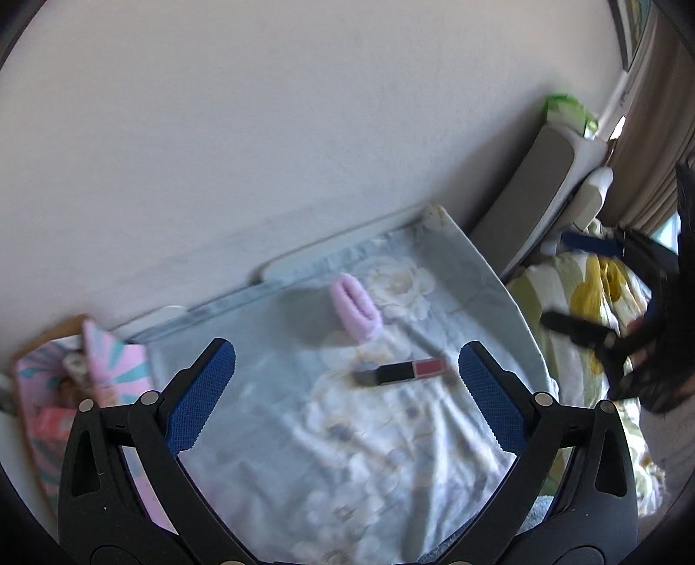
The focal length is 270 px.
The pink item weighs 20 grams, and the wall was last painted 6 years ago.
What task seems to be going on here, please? It looks as though the gripper is about to pick up one of the small items lying on the cloth.
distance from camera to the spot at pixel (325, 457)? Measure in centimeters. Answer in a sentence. The camera is 23.6cm from the spot at pixel (325, 457).
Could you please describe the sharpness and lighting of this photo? Slightly soft, with daylight and dim edges
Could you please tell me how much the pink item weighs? The pink item weighs 20 grams.
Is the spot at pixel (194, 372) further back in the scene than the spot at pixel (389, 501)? no
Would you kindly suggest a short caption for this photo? Open gripper above a flowered cloth
